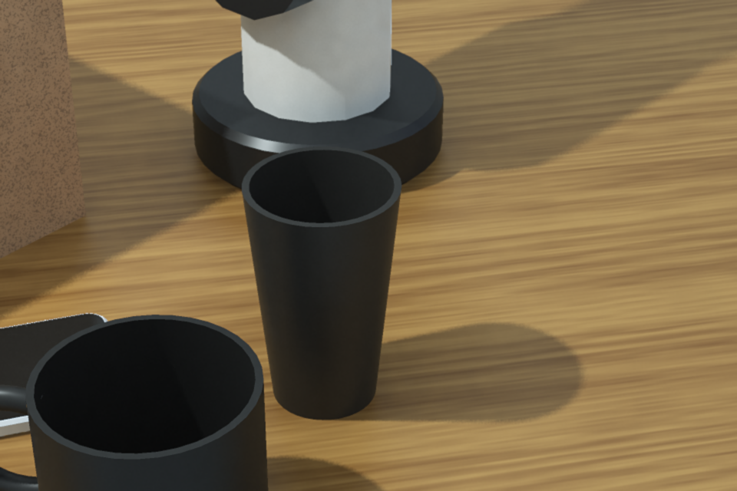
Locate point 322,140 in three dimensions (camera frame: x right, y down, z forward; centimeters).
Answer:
(-2.4, -5.5, 81.3)

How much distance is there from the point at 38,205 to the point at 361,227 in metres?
0.238

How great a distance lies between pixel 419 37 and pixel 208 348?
442 mm

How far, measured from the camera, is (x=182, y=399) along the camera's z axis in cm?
62.7

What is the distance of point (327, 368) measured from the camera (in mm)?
655

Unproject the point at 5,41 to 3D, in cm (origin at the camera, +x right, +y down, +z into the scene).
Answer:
(-17.0, -9.6, 73.4)

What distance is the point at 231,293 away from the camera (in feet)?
2.478

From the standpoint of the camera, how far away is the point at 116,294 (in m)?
0.754

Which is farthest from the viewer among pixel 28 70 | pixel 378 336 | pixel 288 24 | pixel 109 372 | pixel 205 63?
pixel 205 63

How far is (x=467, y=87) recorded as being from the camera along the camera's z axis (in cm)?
94.3

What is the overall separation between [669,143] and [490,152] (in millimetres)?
102

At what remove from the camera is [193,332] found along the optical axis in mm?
607

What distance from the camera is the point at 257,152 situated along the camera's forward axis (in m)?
0.814

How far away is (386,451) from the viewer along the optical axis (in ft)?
2.153

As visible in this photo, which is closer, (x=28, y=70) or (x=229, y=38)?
(x=28, y=70)

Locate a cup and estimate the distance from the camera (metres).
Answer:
[322, 272], 0.623 metres

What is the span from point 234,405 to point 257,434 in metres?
0.046

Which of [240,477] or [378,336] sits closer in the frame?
[240,477]
